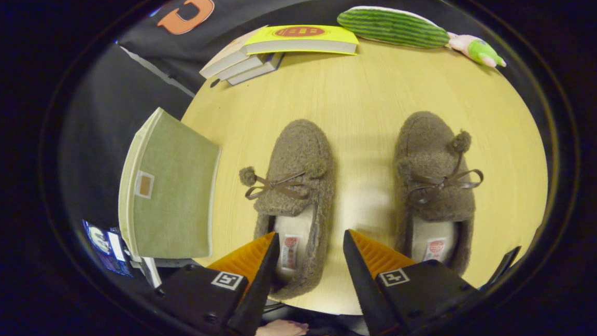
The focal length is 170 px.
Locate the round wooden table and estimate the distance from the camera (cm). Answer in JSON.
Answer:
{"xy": [364, 96], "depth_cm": 24.8}

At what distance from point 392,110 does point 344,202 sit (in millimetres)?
175

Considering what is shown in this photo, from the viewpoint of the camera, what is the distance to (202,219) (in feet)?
0.892

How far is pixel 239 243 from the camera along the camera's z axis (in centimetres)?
25.6

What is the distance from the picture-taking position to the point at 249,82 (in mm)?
420

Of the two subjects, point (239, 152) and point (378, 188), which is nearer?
point (378, 188)

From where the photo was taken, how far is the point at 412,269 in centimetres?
5.8

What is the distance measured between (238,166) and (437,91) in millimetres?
403

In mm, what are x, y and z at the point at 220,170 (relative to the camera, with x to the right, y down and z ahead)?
(-164, 4, 332)

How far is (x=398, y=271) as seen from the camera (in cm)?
6.0

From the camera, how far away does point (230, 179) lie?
312 mm

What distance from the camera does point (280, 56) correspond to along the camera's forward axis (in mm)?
397

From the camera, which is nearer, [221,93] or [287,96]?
[287,96]

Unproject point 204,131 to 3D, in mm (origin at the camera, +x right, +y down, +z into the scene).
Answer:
(-273, -118, 425)

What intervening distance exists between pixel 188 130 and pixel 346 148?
28.5cm

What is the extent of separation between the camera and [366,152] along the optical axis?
21.9 cm

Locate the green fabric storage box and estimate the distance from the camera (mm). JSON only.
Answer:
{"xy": [171, 191], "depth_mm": 222}

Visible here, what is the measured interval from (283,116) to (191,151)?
0.192 metres

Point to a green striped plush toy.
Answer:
(393, 27)

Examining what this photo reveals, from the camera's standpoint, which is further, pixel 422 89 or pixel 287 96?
pixel 287 96
